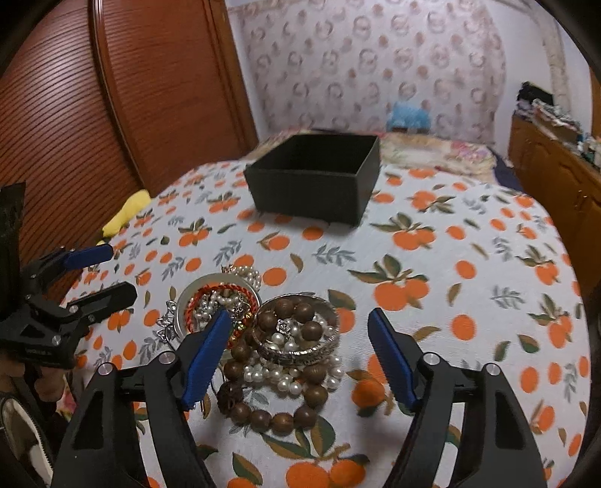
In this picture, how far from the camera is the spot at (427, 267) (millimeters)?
approx. 174 mm
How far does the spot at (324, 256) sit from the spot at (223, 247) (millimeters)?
approx. 110 mm
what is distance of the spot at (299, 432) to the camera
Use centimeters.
approx. 10.7 cm
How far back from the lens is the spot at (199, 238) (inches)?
approx. 10.4 in
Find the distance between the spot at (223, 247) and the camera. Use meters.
approx. 0.241 m
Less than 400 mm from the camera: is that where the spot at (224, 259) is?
yes
